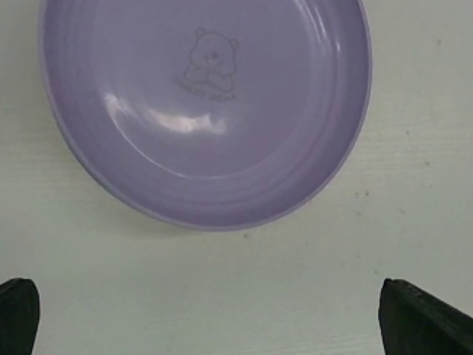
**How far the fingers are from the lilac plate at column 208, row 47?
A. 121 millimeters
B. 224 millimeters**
B. 224 millimeters

